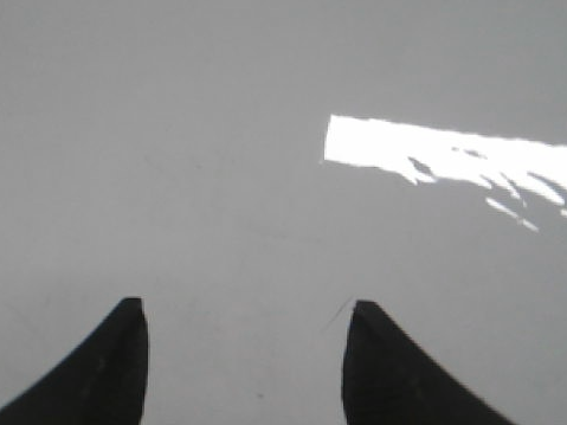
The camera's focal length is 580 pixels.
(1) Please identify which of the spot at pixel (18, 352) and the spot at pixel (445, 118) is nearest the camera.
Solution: spot at pixel (18, 352)
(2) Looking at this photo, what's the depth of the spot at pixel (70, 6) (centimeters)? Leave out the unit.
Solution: 24.2
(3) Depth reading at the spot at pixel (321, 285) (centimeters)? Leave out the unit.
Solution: 22.1
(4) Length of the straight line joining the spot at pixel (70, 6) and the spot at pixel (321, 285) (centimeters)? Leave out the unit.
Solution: 15.8
